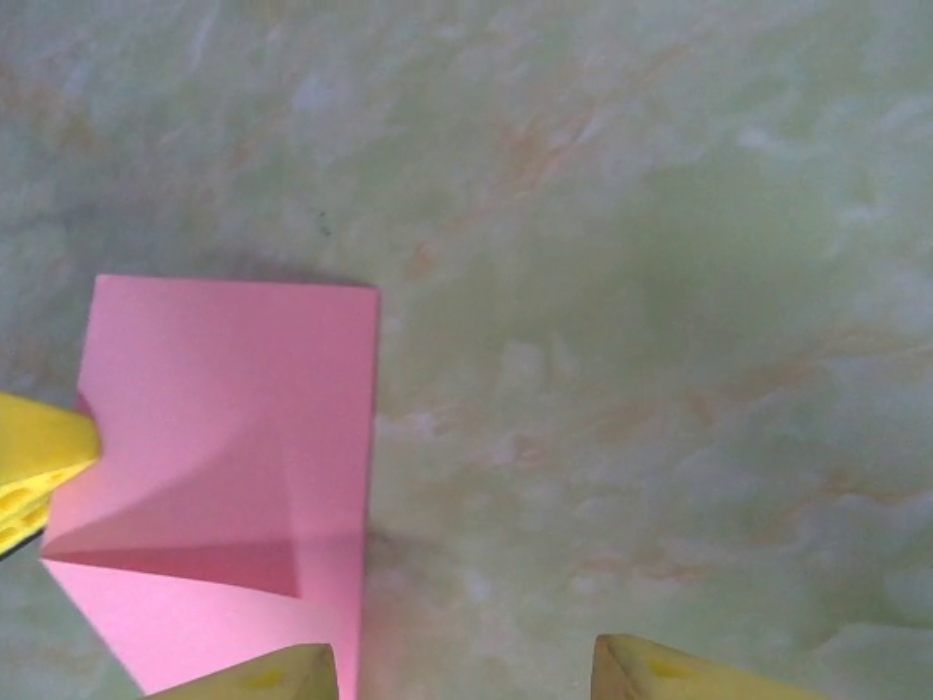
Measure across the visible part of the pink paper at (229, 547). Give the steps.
Actual span ≈ 9.8 cm
Endpoints: (46, 538), (362, 555)
Apparent span = √((362 - 46)² + (555 - 538)²) = 316 px
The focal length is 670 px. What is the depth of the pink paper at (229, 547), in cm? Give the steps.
Depth = focal length × actual span / apparent span = 670 × 9.8 / 316 = 20.8 cm
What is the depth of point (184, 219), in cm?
30.6
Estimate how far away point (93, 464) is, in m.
0.212
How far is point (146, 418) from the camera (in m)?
0.218
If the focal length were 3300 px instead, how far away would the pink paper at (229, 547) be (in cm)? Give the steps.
Depth = focal length × actual span / apparent span = 3300 × 9.8 / 316 = 102.3 cm
